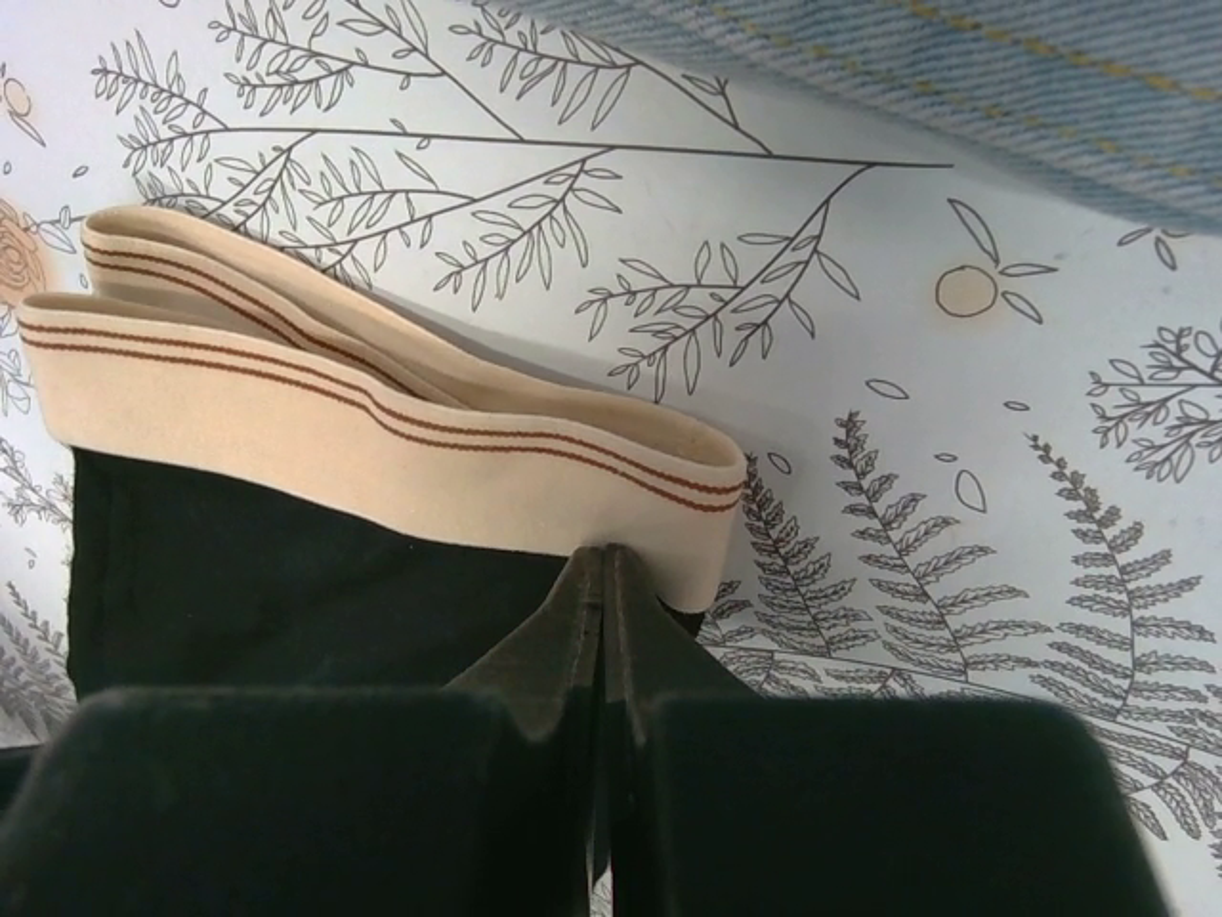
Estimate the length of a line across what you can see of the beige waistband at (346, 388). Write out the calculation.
Actual size ≈ 14.6 cm
Edge pixels: (25, 302), (737, 494)
Apparent size = √((737 - 25)² + (494 - 302)²) = 737 px
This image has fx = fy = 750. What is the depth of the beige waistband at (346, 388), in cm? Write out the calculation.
Distance from the camera = focal length · actual size / apparent size = 750 · 14.6 / 737 = 14.9 cm
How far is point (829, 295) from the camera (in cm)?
12.1
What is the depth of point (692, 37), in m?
0.081
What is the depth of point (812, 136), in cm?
11.2
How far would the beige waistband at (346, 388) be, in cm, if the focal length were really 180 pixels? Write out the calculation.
Distance from the camera = focal length · actual size / apparent size = 180 · 14.6 / 737 = 3.6 cm
